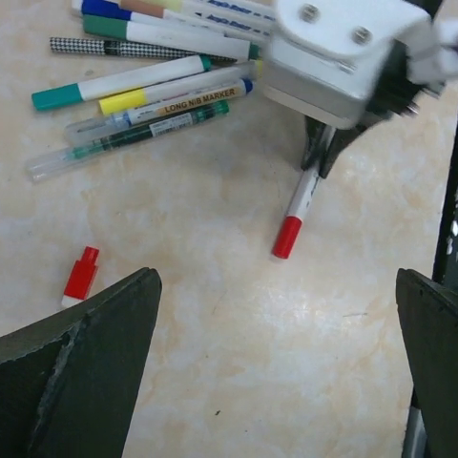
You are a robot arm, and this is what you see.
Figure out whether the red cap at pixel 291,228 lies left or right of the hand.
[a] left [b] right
[b]
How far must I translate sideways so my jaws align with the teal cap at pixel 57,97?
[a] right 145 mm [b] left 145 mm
[b]
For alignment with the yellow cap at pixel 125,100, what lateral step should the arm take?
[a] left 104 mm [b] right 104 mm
[a]
